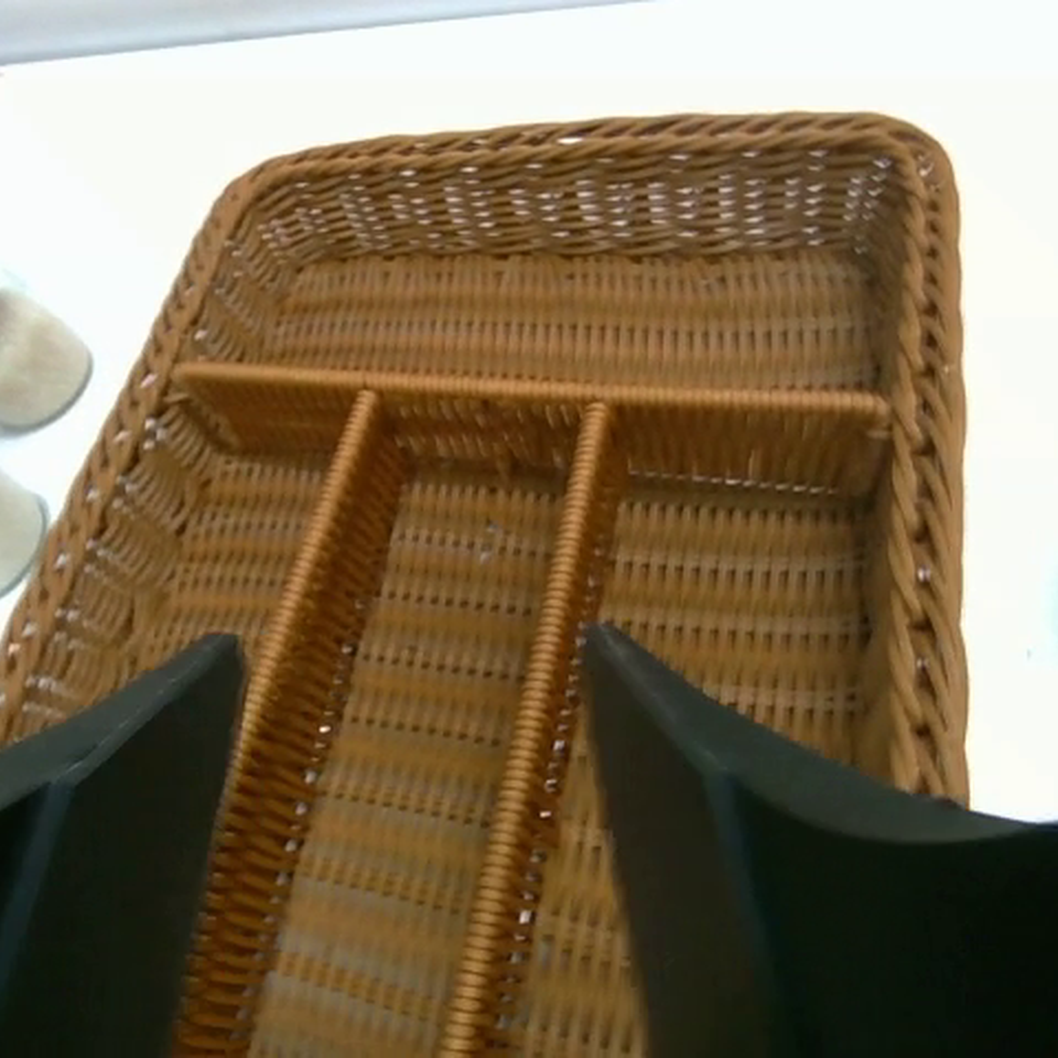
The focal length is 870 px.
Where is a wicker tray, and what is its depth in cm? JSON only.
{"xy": [472, 395], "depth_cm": 29.7}
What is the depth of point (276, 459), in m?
0.371
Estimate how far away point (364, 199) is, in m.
0.386
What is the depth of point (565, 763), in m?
0.274
